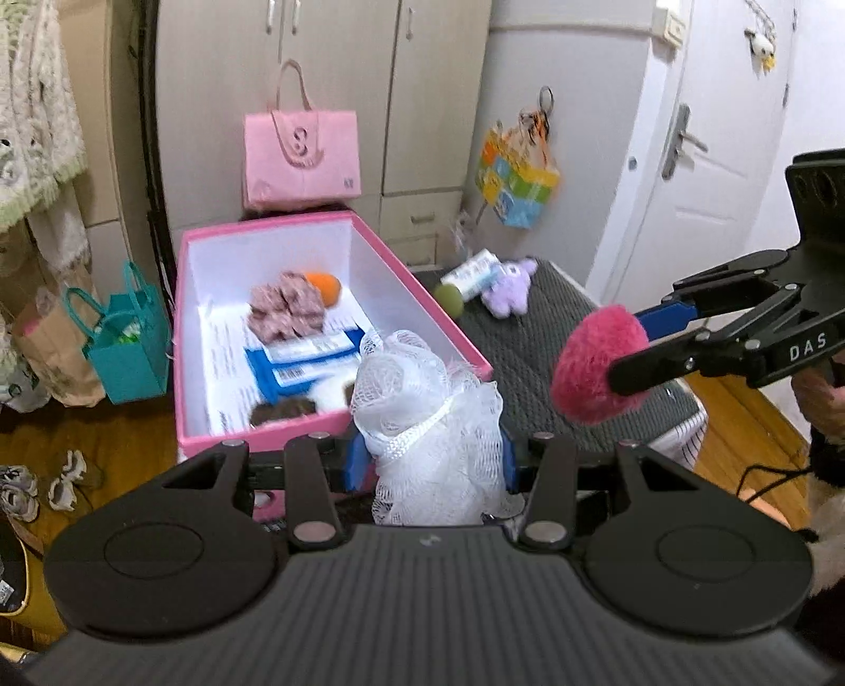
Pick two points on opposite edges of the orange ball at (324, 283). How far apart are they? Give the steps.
True size: about 4.3 cm
Edges: (317, 272), (337, 301)
Size in pixels = sqrt((337 - 317)^2 + (301 - 272)^2) = 35 px
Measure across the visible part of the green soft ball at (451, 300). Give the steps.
True size: about 4.5 cm
Edges: (439, 284), (461, 313)
Size in pixels = sqrt((461 - 439)^2 + (313 - 284)^2) = 36 px
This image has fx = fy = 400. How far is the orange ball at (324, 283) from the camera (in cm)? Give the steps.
Depth = focal length * true size / size in pixels = 400 * 4.3 / 35 = 49.1 cm
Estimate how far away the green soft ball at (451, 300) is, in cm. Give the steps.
Depth = focal length * true size / size in pixels = 400 * 4.5 / 36 = 50.0 cm
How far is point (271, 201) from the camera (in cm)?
94.7
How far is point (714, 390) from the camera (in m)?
1.442
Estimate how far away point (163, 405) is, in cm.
104.7
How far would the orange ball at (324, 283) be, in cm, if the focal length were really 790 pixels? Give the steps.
Depth = focal length * true size / size in pixels = 790 * 4.3 / 35 = 97.1 cm
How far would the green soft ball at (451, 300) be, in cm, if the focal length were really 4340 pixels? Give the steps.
Depth = focal length * true size / size in pixels = 4340 * 4.5 / 36 = 542.5 cm
